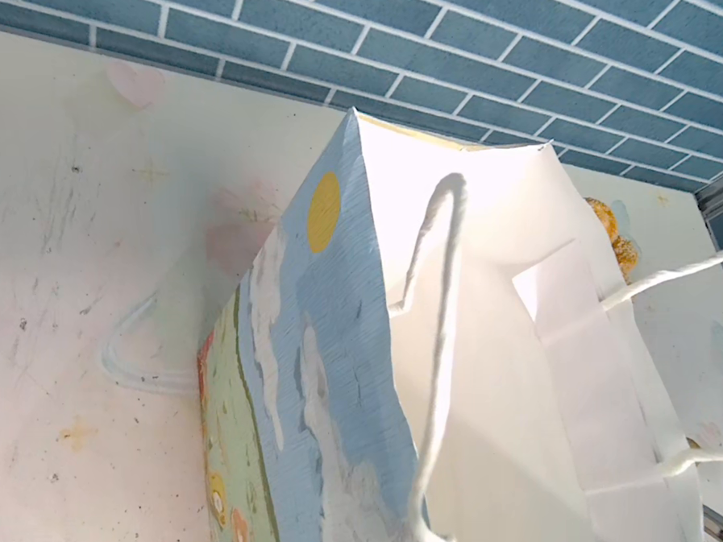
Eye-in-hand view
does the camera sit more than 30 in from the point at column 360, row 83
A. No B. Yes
A
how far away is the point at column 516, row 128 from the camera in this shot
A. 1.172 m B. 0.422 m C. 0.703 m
C
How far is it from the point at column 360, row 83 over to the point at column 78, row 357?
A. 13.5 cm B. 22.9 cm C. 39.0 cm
C
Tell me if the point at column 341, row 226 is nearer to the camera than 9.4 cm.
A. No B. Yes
A
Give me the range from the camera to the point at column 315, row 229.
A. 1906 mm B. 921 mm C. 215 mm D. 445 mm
C
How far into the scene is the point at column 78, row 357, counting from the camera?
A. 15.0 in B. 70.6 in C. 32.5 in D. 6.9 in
A
